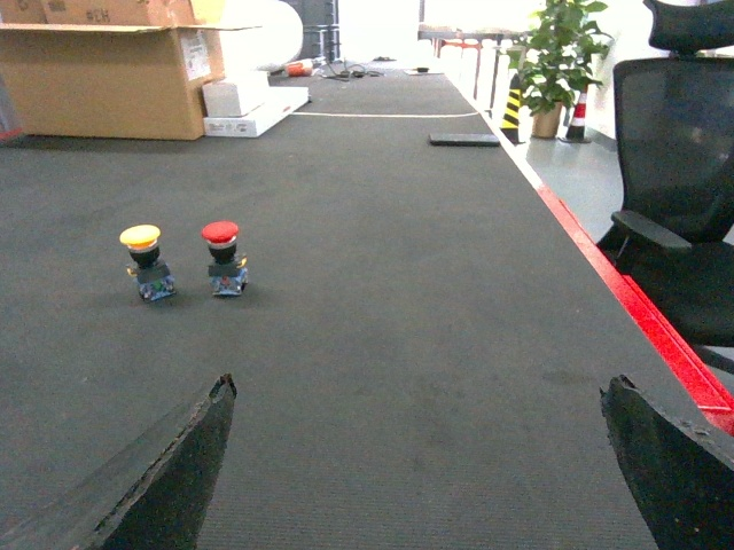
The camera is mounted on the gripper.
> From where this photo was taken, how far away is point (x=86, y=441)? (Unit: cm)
About 34.6 cm from the camera.
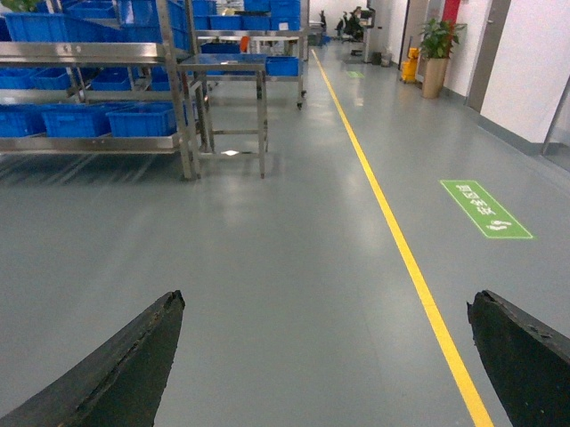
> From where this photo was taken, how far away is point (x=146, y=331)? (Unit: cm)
About 7.9 cm from the camera.
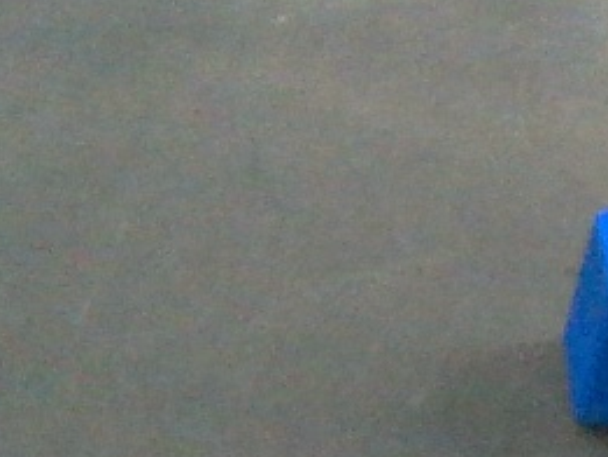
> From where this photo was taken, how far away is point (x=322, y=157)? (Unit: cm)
About 49.7 cm from the camera.
